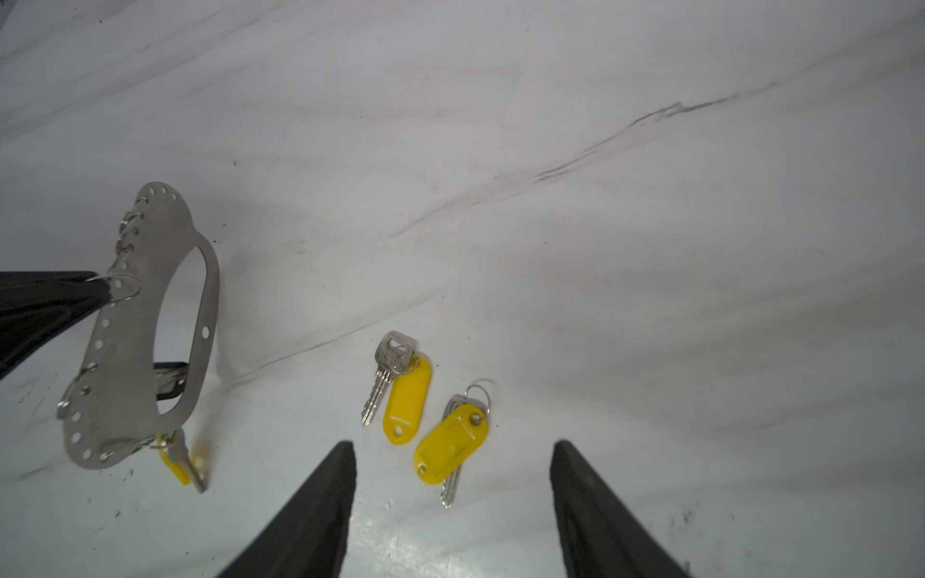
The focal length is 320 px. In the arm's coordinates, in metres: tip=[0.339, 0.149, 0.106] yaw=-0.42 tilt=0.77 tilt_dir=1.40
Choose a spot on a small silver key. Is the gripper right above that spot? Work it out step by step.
Small silver key: pixel (393, 352)
Going straight down, the gripper lands at: (487, 416)
Offset right in the picture: about -0.059 m
Offset up in the picture: about 0.034 m
Picture right, in the arm's axes = (cos(yaw), sin(yaw)) = (cos(-0.42), sin(-0.42)) = (0.913, -0.408)
Picture up, in the arm's axes = (-sin(yaw), cos(yaw)) = (0.408, 0.913)
Move = offset right * picture right + offset up * picture up = -0.059 * (0.913, -0.408) + 0.034 * (0.408, 0.913) = (-0.040, 0.055) m
New position = tip + move = (0.339, 0.149) + (-0.040, 0.055) = (0.299, 0.204) m
Distance to move = sqrt((-0.040)^2 + 0.055^2) = 0.068 m
Lined up (within 0.02 m)? 0.068 >= 0.02, so no
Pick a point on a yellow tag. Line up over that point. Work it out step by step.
Yellow tag: pixel (409, 388)
Going straight down, the gripper lands at: (487, 416)
Offset right in the picture: about -0.046 m
Offset up in the picture: about 0.013 m
Picture right, in the arm's axes = (cos(yaw), sin(yaw)) = (cos(-0.42), sin(-0.42)) = (0.913, -0.408)
Picture up, in the arm's axes = (-sin(yaw), cos(yaw)) = (0.408, 0.913)
Move = offset right * picture right + offset up * picture up = -0.046 * (0.913, -0.408) + 0.013 * (0.408, 0.913) = (-0.037, 0.031) m
New position = tip + move = (0.339, 0.149) + (-0.037, 0.031) = (0.302, 0.180) m
Distance to move = sqrt((-0.037)^2 + 0.031^2) = 0.048 m
Lined up to begin with (within 0.02 m)? 0.048 >= 0.02, so no
